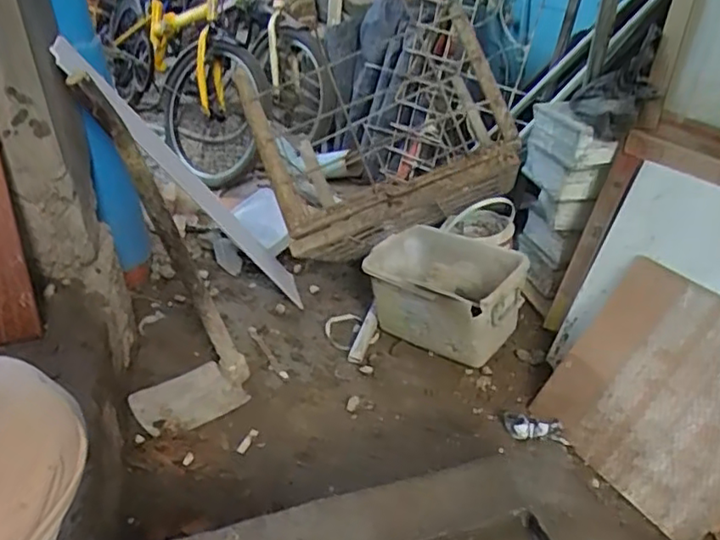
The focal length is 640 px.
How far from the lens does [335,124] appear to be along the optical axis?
251.6 cm

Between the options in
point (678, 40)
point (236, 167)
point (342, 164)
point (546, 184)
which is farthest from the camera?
point (236, 167)

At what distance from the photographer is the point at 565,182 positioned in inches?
62.89

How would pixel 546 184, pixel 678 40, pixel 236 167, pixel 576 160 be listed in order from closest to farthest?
pixel 678 40, pixel 576 160, pixel 546 184, pixel 236 167

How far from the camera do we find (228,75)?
2753mm

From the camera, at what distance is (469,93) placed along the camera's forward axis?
212.1 centimetres

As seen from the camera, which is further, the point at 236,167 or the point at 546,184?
the point at 236,167

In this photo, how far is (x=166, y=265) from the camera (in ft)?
6.715

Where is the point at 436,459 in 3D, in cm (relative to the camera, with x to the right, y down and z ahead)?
(15.4, 38.0, 127.3)

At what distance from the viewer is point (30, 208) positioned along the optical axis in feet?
4.383

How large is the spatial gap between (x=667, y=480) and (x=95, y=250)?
4.203ft

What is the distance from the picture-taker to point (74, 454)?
44.0 cm

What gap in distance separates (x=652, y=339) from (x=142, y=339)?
1.262m

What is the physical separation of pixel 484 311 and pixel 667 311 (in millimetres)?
371

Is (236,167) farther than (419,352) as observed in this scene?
Yes

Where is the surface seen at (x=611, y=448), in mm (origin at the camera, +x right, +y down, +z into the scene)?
(495, 352, 1249)

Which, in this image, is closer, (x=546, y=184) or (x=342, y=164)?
(x=546, y=184)

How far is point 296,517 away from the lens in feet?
3.068

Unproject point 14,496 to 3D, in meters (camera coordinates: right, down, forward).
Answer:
(-0.221, 0.145, 0.407)

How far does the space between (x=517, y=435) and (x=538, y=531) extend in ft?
1.526

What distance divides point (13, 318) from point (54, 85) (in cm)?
50.8

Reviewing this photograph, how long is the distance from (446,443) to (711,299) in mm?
595

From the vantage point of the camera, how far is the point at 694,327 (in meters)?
1.230
